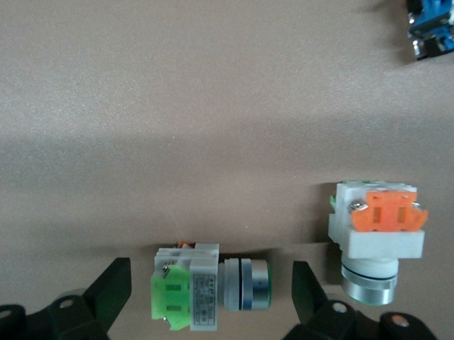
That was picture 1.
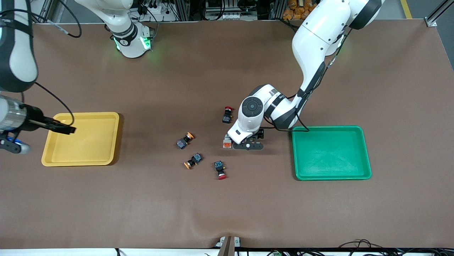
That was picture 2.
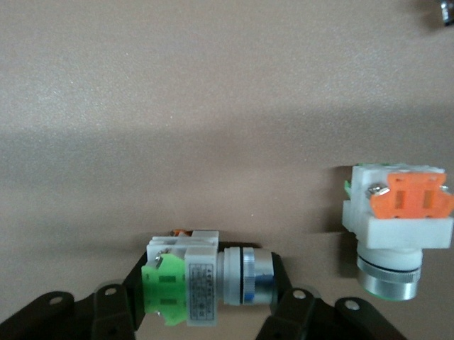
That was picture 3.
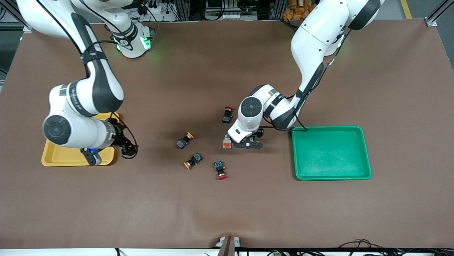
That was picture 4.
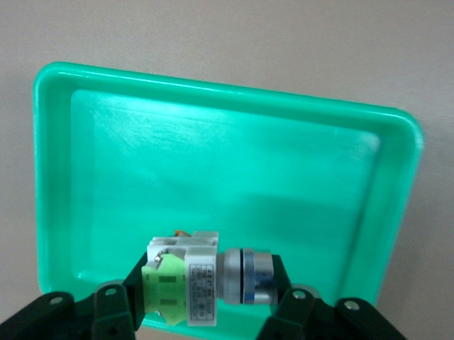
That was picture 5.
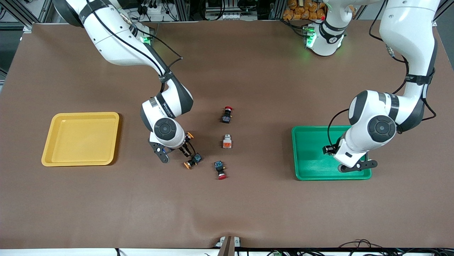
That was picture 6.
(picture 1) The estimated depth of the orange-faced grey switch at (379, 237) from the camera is 13.2 cm.
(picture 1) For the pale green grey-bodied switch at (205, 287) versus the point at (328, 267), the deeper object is the point at (328, 267).
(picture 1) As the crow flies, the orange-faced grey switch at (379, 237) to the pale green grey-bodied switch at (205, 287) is 8.8 cm.
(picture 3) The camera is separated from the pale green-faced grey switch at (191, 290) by 12.3 cm.
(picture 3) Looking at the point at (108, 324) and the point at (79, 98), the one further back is the point at (79, 98).
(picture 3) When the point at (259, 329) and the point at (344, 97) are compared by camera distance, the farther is the point at (259, 329).
